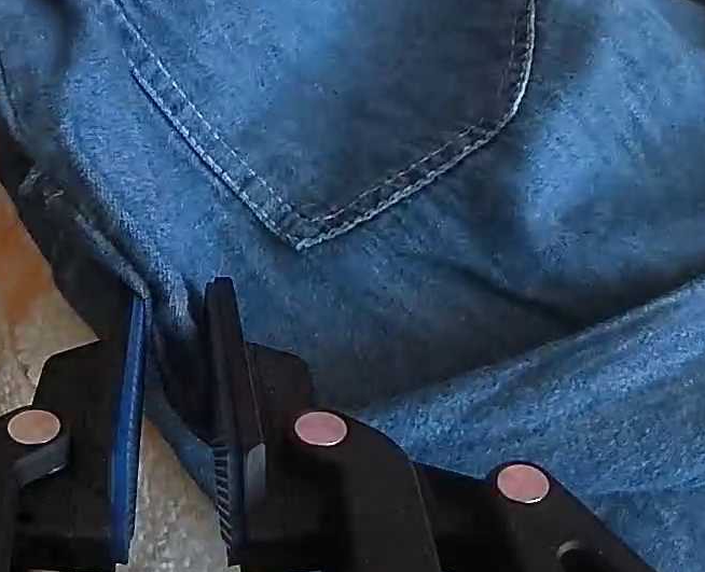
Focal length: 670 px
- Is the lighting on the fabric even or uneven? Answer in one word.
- Uneven
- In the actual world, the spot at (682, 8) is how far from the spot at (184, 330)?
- 151 millimeters.
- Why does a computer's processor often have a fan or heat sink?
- It carries away heat so the processor doesn't get too hot.
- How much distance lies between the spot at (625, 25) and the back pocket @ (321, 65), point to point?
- 76 millimeters.
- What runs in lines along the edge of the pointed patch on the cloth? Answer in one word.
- Stitching
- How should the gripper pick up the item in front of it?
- Pinch a fold of fabric firmly
